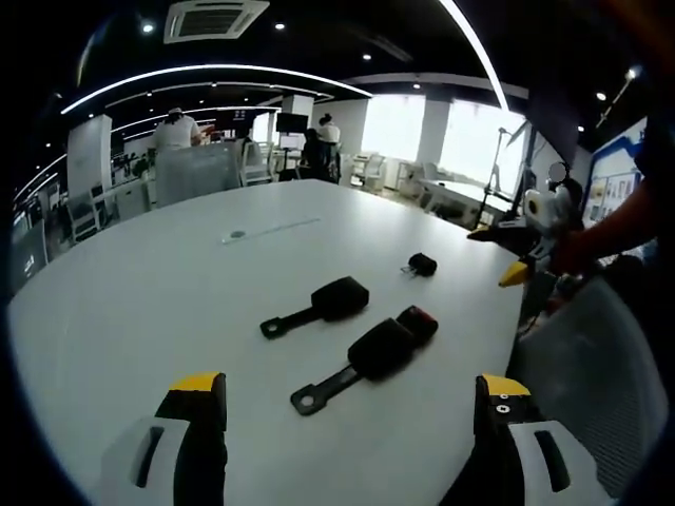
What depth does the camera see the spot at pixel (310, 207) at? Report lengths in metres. about 0.71 metres
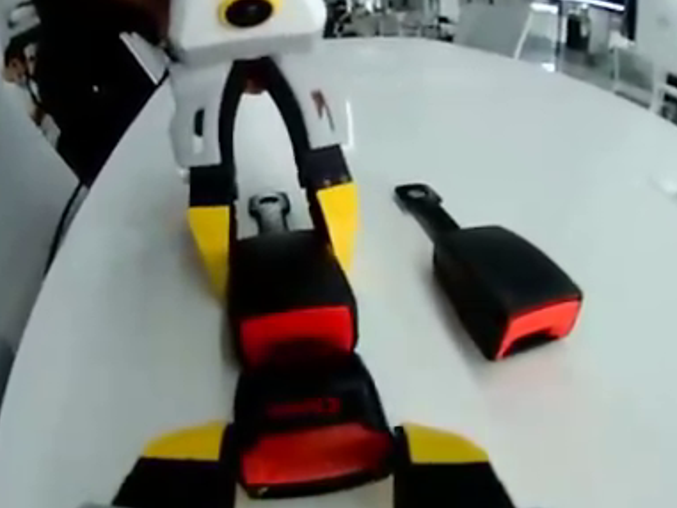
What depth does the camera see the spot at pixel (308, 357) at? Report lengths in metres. about 0.13 metres
